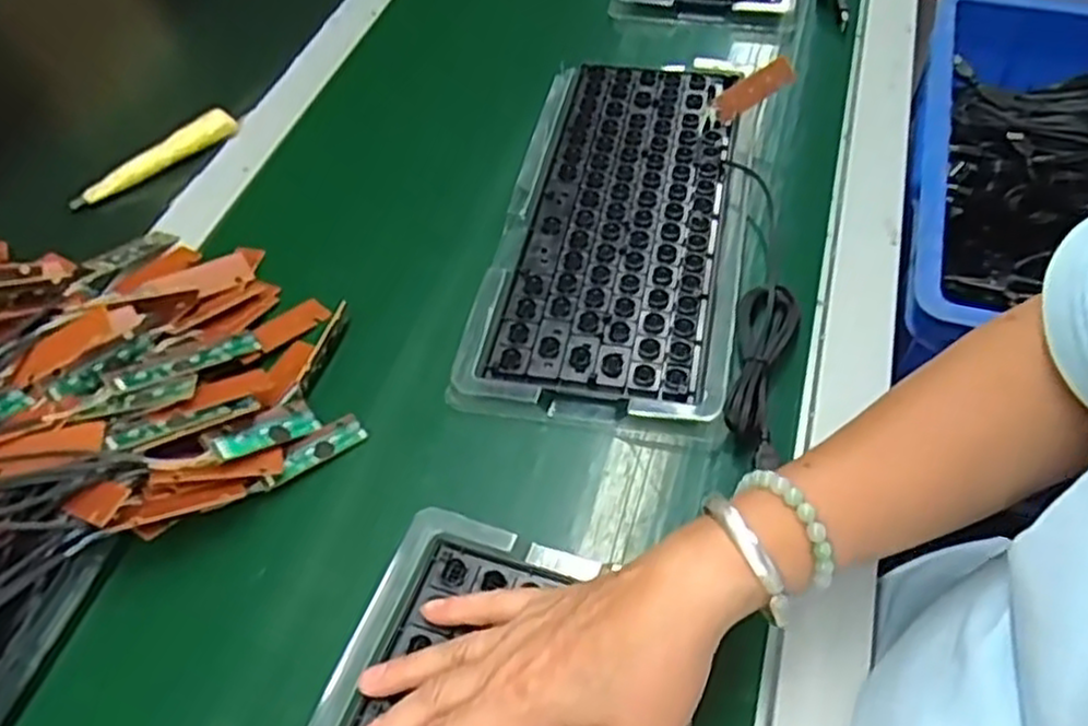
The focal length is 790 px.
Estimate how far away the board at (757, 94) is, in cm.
56.1
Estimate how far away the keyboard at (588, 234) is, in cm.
52.4
